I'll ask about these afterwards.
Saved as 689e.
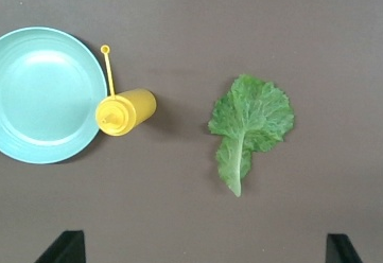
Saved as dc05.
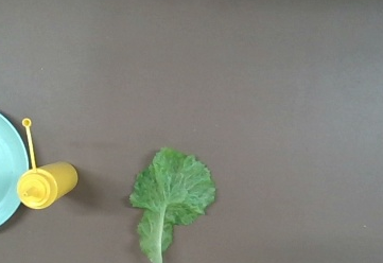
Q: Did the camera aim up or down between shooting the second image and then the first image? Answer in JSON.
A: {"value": "down"}
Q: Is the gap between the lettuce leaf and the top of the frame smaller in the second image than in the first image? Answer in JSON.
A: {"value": "no"}
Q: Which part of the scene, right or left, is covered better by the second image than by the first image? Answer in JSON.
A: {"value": "right"}
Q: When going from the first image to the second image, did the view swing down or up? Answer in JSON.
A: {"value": "up"}
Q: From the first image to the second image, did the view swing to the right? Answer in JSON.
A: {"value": "yes"}
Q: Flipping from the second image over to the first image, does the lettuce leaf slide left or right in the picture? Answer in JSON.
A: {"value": "right"}
